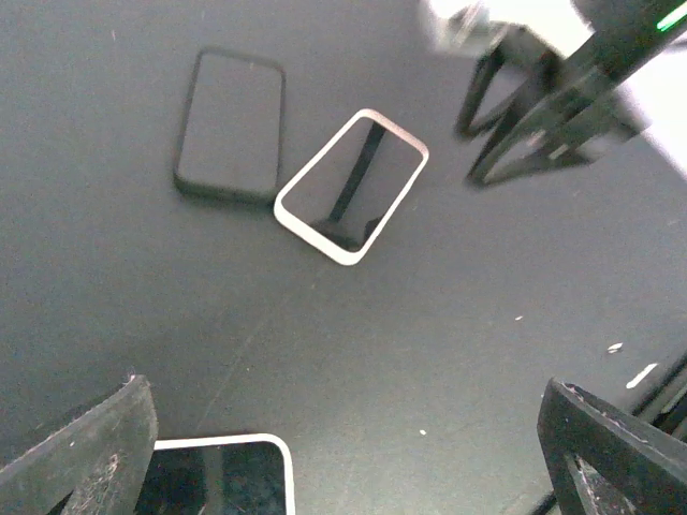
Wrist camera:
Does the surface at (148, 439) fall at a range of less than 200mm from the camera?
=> Yep.
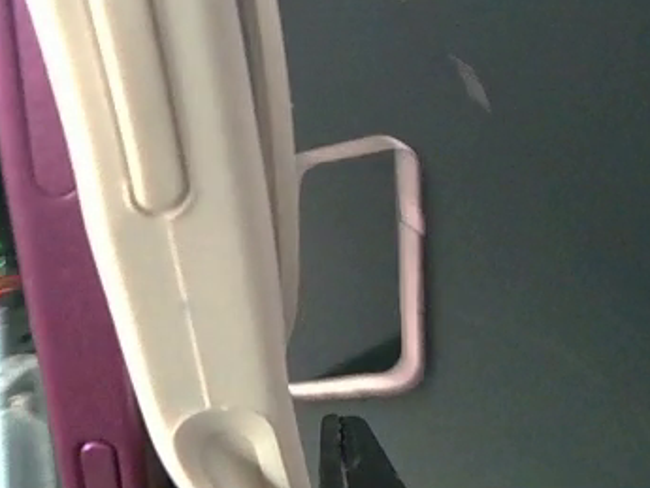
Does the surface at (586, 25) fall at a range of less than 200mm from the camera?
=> Nope.
